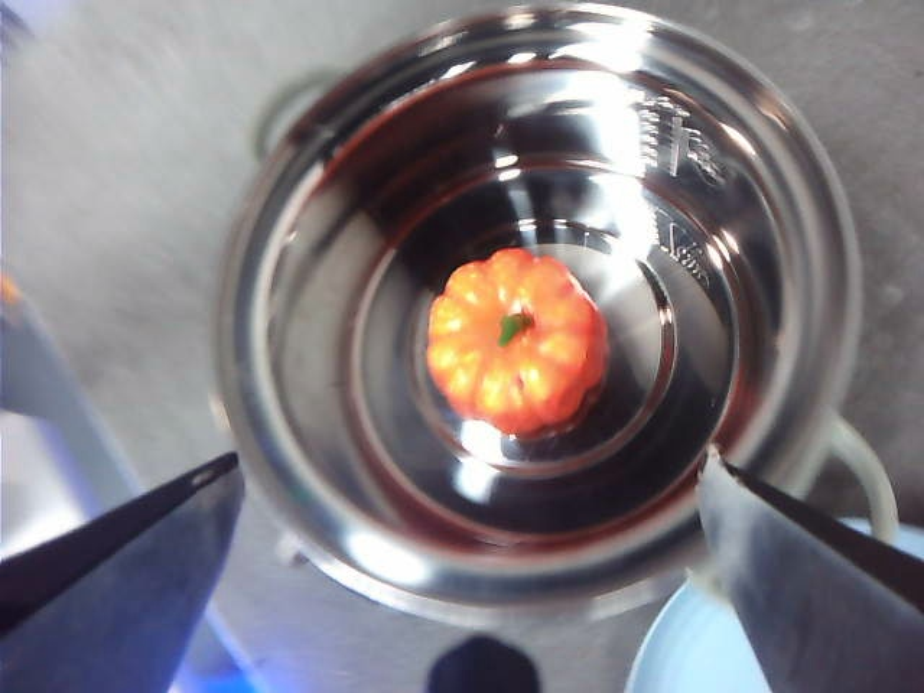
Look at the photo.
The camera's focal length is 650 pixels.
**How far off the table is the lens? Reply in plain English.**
It's 35.3 centimetres up.

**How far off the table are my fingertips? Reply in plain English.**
The drop is 22.2 centimetres.

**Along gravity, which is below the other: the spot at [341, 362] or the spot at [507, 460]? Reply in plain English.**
It's the spot at [507, 460].

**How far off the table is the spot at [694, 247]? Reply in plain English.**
It's 5.7 centimetres up.

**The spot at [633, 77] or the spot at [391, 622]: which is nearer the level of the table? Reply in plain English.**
The spot at [391, 622] is lower.

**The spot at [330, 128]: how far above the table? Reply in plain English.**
Its height is 13.5 centimetres.

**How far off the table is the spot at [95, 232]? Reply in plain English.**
Its height is 0.0 centimetres.

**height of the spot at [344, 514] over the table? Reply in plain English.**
It's 13.1 centimetres up.

